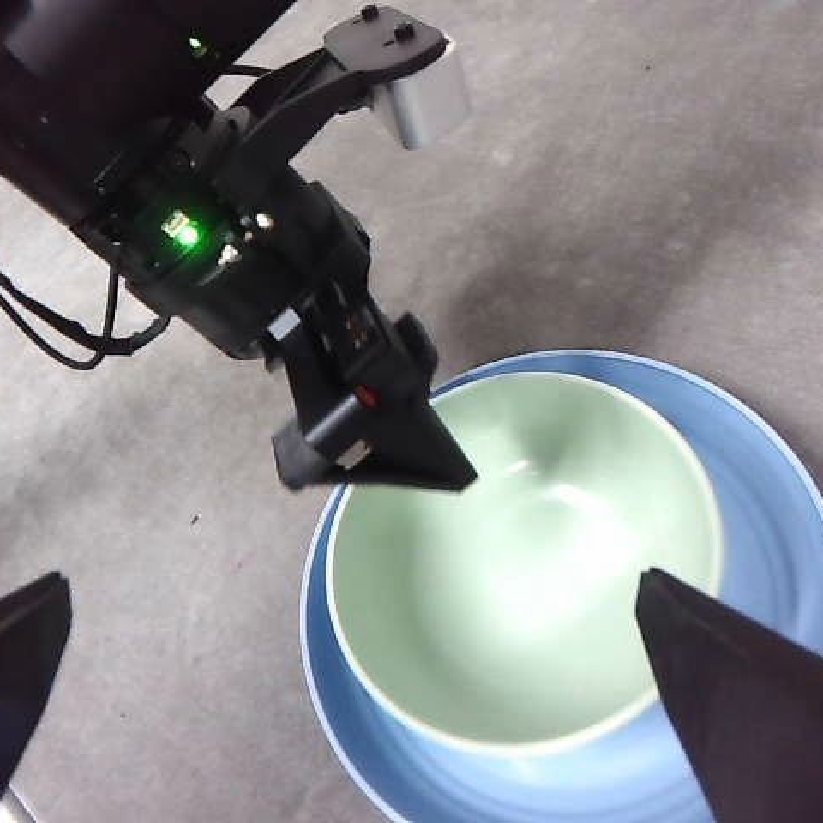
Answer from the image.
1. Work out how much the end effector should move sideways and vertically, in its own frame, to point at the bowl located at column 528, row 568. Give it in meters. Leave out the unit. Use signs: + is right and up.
[+0.071, -0.103]
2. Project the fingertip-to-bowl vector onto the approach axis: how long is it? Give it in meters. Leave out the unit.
0.167
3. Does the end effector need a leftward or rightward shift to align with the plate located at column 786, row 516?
right
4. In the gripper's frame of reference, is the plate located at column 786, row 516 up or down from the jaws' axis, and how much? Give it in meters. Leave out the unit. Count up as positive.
-0.064
